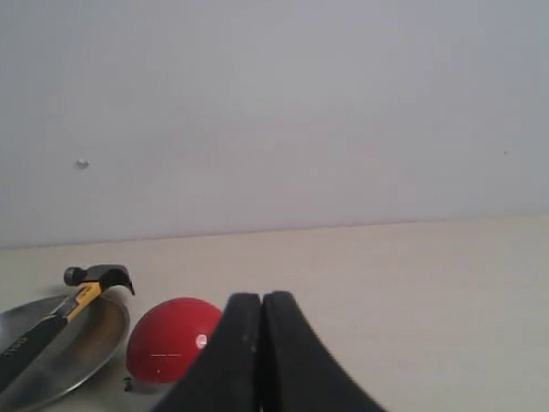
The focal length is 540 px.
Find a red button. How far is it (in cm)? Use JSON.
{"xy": [171, 338], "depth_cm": 44.5}
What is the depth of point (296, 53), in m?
0.660
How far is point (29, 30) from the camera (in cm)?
72.3
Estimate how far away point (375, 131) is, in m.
0.678
